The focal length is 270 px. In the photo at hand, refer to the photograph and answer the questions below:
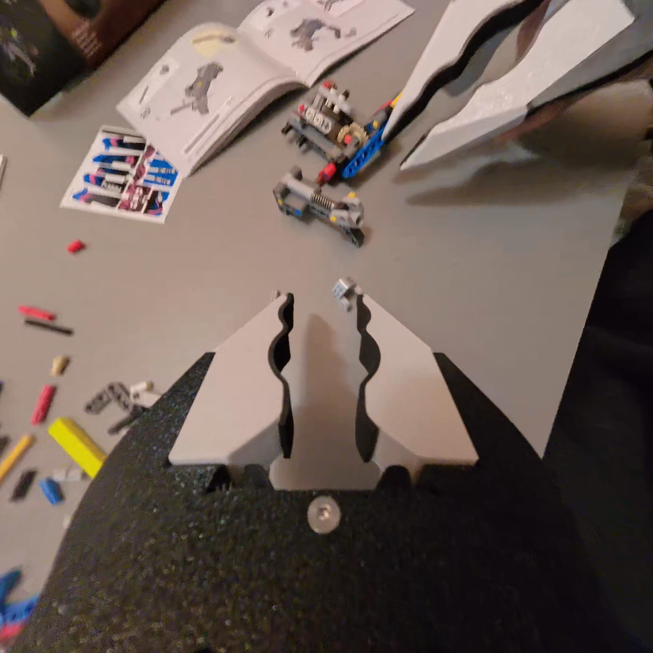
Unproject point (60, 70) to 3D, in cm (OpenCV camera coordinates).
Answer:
(-22.2, -21.3, 22.8)

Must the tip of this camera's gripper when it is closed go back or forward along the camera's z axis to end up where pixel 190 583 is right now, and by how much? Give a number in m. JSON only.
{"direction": "back", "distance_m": 0.111}

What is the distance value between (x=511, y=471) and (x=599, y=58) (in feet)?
0.58

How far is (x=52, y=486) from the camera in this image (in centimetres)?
15.5

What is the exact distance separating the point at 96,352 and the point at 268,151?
193 mm

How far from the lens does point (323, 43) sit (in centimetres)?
24.4

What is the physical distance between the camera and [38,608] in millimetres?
47

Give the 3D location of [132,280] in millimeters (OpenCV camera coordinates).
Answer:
(-136, -33, 192)

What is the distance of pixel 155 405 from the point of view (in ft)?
0.25

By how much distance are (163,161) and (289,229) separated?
0.12 meters

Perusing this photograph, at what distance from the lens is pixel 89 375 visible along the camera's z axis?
0.17 metres

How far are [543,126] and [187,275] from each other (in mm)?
299

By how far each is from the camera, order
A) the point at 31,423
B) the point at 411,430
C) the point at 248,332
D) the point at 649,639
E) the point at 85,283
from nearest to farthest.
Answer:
the point at 411,430 < the point at 248,332 < the point at 649,639 < the point at 31,423 < the point at 85,283

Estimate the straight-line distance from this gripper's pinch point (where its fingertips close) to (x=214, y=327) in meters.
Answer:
0.08

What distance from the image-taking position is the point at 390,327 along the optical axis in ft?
0.35

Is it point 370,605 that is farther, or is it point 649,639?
point 649,639

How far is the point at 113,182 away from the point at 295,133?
0.15 m

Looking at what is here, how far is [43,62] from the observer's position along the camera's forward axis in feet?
0.72

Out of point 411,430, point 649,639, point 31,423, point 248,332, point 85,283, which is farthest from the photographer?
point 85,283

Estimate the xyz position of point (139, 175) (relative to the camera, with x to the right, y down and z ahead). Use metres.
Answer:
(-0.147, -0.119, 0.216)

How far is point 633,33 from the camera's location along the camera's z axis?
0.373 ft

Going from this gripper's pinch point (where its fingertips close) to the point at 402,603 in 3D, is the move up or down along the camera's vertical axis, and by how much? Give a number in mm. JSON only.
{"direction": "down", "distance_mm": 55}

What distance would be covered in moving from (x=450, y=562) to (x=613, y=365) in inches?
7.63

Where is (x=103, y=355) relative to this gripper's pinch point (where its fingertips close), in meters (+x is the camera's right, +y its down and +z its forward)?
(-0.145, 0.034, 0.025)

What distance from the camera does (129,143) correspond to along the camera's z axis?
0.23 metres

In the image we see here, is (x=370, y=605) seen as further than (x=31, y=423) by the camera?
No

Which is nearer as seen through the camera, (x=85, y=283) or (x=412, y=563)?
(x=412, y=563)
